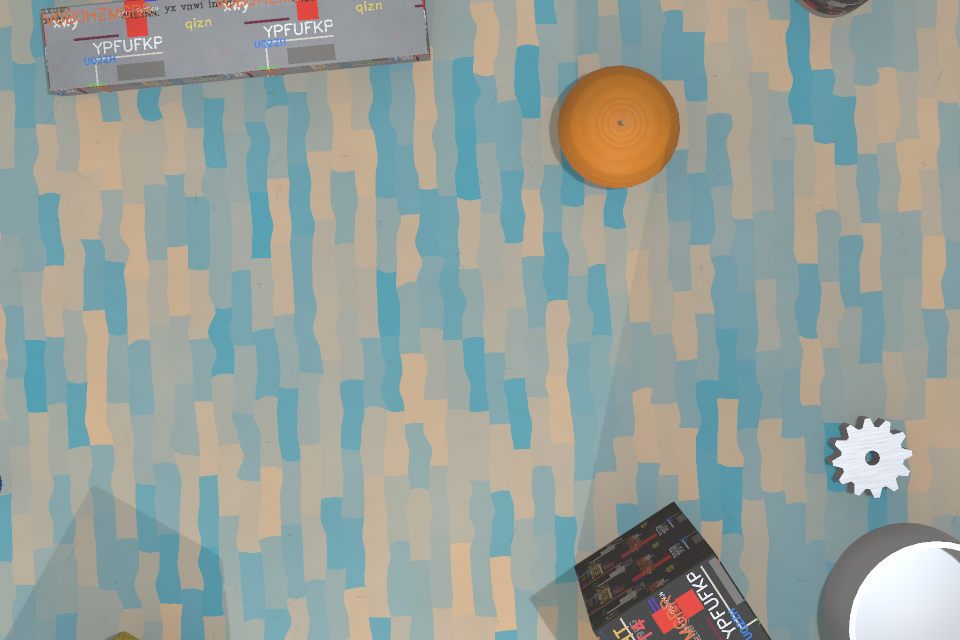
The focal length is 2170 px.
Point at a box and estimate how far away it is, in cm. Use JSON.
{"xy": [223, 40], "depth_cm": 109.6}
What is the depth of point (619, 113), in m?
1.07
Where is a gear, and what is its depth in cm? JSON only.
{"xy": [881, 459], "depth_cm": 111.6}
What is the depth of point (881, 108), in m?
1.13
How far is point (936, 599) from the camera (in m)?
1.13
